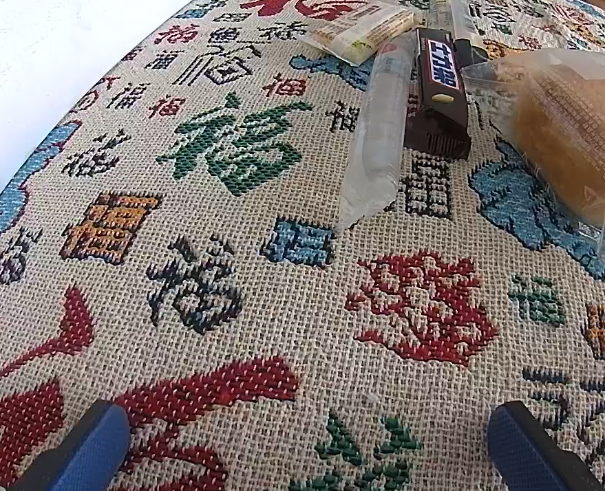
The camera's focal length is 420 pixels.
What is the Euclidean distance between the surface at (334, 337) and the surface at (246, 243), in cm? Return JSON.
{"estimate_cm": 4.6}
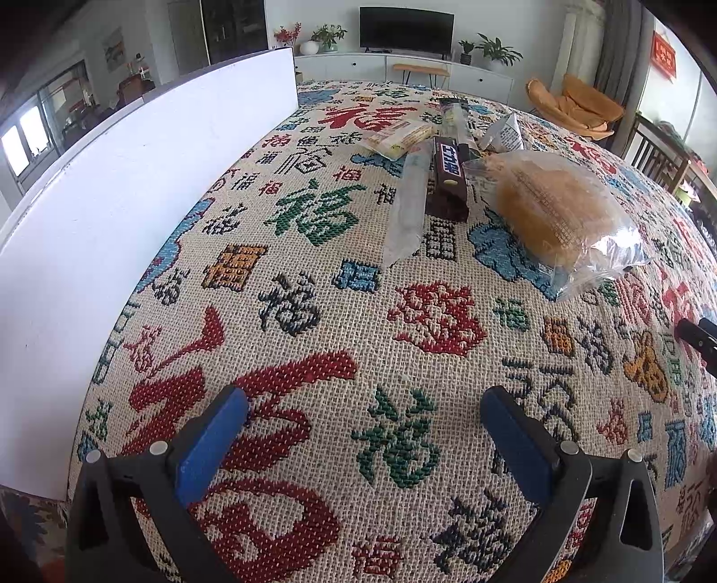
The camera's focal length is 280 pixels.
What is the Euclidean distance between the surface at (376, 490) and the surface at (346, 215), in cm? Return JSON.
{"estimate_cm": 15.6}
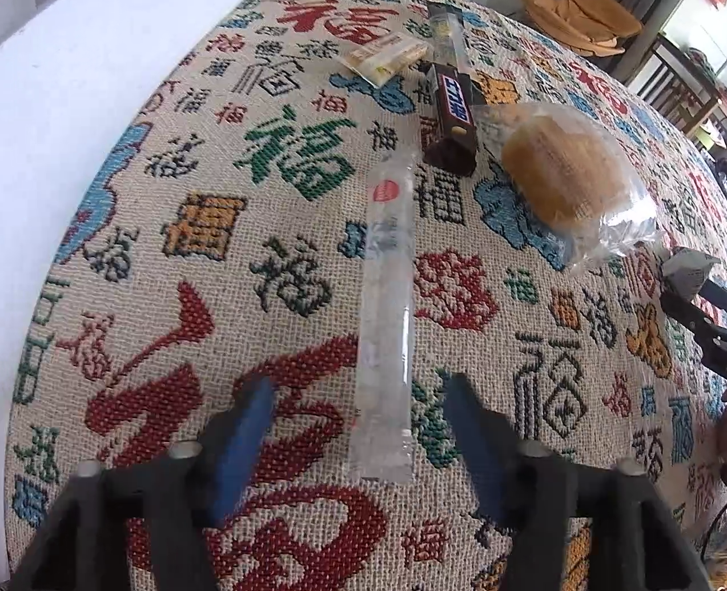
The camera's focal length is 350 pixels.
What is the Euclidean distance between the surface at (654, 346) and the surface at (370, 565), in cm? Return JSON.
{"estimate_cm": 22.6}
